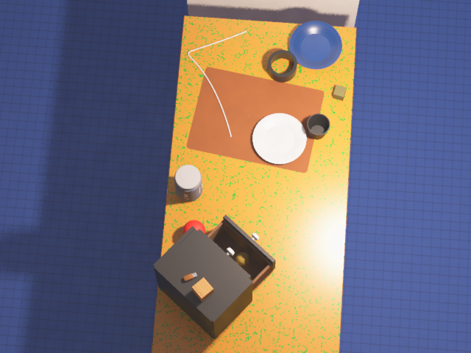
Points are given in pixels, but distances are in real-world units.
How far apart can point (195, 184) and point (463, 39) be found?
1.535 meters

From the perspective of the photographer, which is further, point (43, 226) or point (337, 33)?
point (43, 226)

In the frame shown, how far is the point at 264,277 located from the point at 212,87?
26.65 inches

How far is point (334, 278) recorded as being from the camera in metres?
4.301

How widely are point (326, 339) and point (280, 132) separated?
702mm

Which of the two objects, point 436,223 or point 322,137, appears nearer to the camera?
point 322,137

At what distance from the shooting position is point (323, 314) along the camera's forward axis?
4.265 metres

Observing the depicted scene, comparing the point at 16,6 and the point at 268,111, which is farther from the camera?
the point at 16,6

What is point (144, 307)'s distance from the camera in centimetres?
493.9

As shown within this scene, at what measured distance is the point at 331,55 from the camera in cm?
452.8

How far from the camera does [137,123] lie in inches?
203.13

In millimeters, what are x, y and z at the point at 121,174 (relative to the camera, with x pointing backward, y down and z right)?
(-5097, -7, -432)

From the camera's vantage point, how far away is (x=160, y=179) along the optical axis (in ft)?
16.699

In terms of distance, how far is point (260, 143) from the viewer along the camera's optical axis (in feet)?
14.541

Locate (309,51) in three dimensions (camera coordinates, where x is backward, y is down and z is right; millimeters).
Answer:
(-4539, -422, 248)

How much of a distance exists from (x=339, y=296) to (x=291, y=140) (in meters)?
0.544

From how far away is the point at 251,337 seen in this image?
4.243 metres
